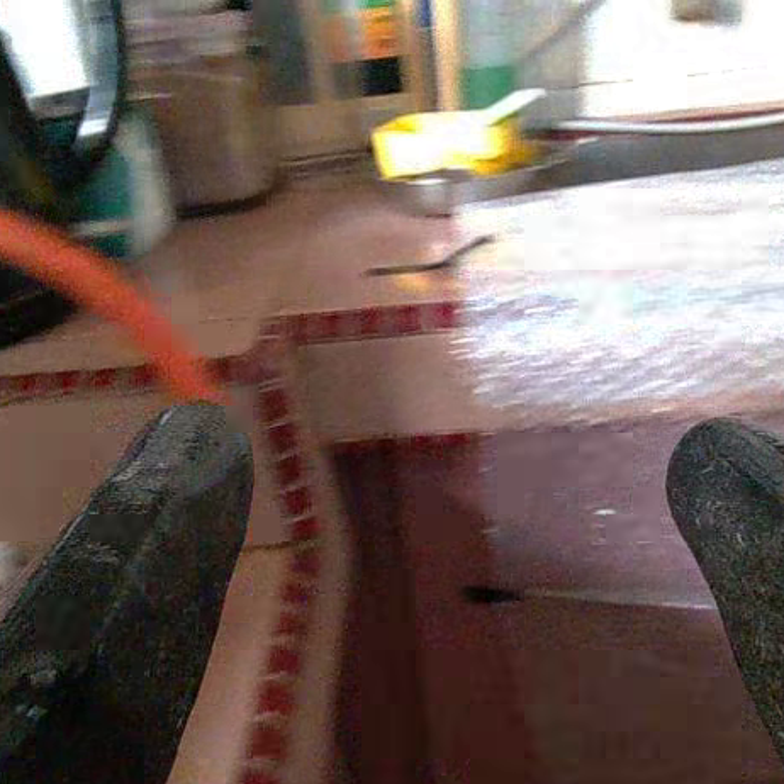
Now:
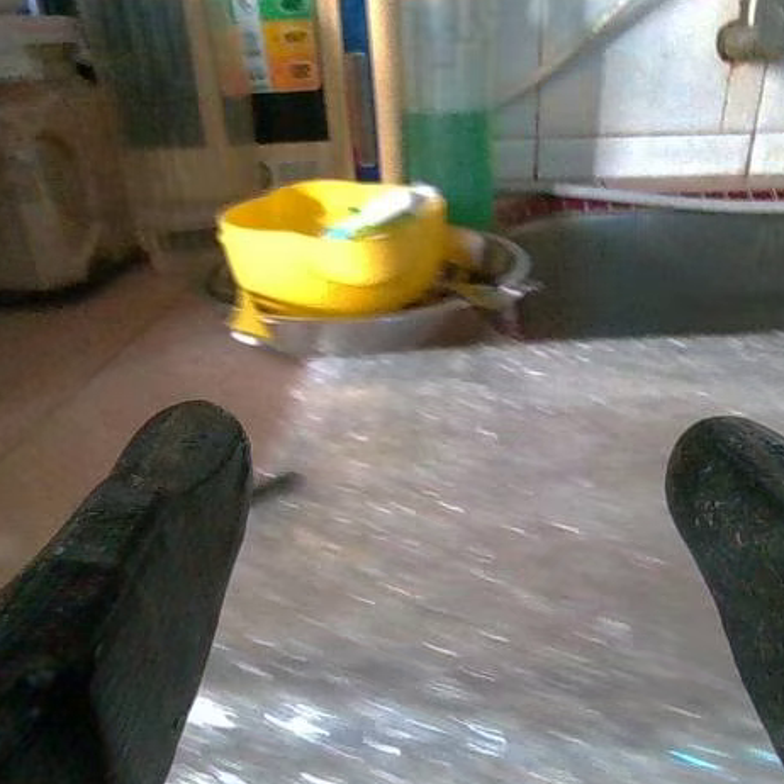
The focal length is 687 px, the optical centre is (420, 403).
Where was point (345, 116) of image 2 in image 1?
[418, 74]
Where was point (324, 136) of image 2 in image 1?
[403, 90]
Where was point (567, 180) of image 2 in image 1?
[564, 120]
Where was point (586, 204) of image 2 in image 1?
[582, 134]
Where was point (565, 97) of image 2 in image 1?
[558, 56]
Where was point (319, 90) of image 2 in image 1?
[399, 56]
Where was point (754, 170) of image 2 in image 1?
[702, 103]
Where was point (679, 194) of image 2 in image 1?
[649, 121]
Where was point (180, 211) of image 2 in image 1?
[313, 146]
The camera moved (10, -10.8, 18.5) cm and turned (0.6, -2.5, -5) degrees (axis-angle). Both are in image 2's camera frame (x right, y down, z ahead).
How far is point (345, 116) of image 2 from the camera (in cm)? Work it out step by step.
In image 1: (418, 74)
Lens distortion: small
Corrected for the turn = (418, 74) rotated by (-0.6, 2.5, 5) degrees = (476, 85)
Disparity in x = 476 − 345 = 131 px
Pixels from centre = 476 − 420 = 56 px
Depth = (focal length × move right − pixels from centre × move ahead) ÷ disparity = (687 × 10 − 56 × 18.5) ÷ 131 = (6870 − 1036) ÷ 131 = 5834 ÷ 131 = 44.5 cm
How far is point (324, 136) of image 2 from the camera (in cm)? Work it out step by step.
In image 1: (403, 90)
Lens distortion: small
Corrected for the turn = (403, 90) rotated by (-0.6, 2.5, 5) degrees = (460, 99)
Disparity in x = 460 − 324 = 136 px
Pixels from centre = 460 − 420 = 40 px
Depth = (focal length × move right − pixels from centre × move ahead) ÷ disparity = (687 × 10 − 40 × 18.5) ÷ 136 = (6870 − 740) ÷ 136 = 6130 ÷ 136 = 45.1 cm
